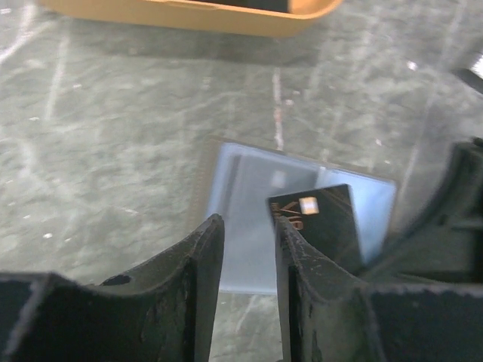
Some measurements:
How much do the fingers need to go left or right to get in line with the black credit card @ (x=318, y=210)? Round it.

4 cm to the right

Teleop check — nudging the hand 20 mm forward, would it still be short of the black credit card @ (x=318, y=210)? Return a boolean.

True

